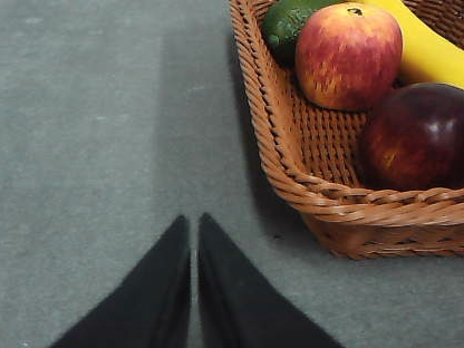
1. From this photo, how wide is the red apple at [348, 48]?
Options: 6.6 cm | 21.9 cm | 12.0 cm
6.6 cm
